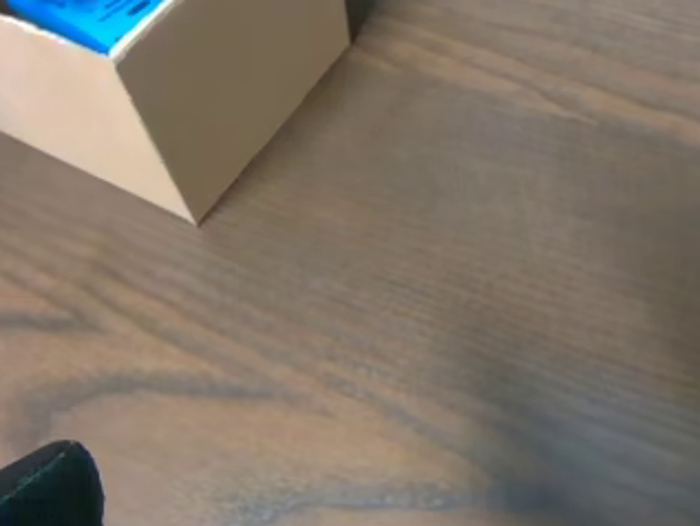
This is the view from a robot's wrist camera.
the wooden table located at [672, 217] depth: 12.0 in
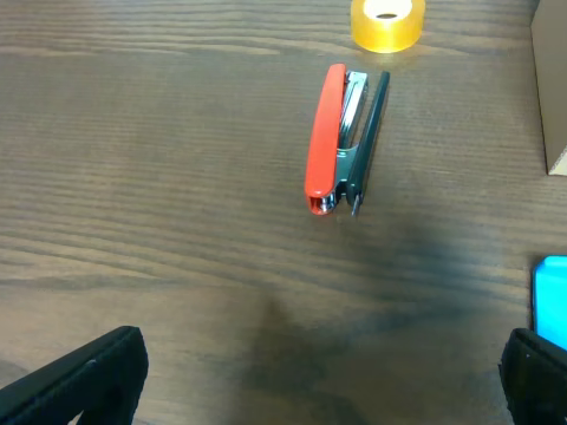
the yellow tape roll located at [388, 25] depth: 9.9 in
